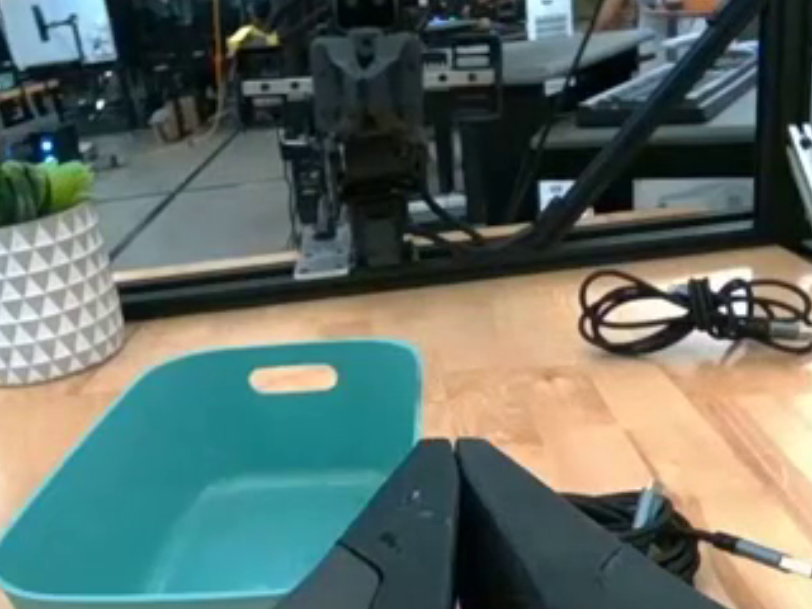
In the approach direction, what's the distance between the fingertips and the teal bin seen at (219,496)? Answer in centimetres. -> approx. 30.0cm
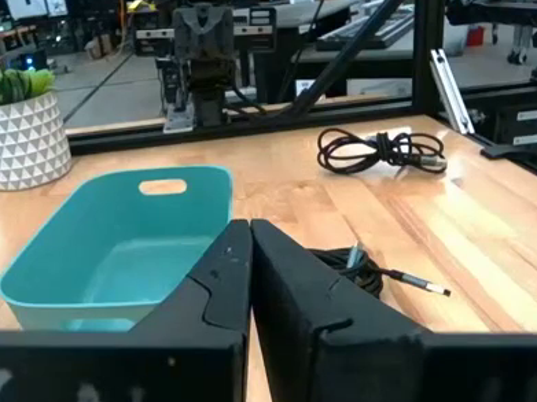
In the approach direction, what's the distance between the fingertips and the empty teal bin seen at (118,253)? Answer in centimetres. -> approx. 29.6cm
